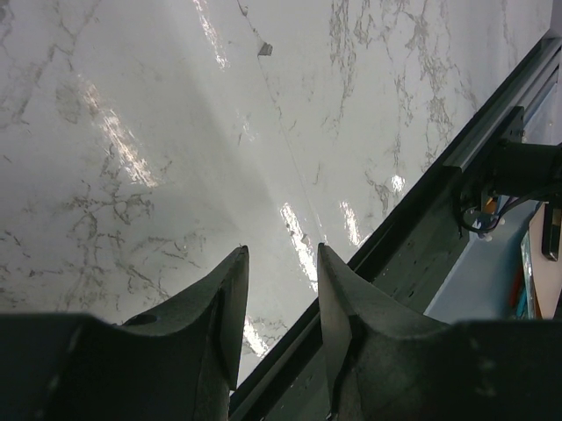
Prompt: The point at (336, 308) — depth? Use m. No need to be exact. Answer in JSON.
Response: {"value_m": 0.09}

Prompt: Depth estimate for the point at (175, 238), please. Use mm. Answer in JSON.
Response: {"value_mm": 149}

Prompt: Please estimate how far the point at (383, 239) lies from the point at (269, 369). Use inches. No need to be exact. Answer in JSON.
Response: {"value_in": 6}

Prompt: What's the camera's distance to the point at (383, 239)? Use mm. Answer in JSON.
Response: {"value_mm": 298}

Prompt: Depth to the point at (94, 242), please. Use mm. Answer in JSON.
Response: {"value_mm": 127}

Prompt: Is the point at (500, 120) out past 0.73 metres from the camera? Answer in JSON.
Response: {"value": false}

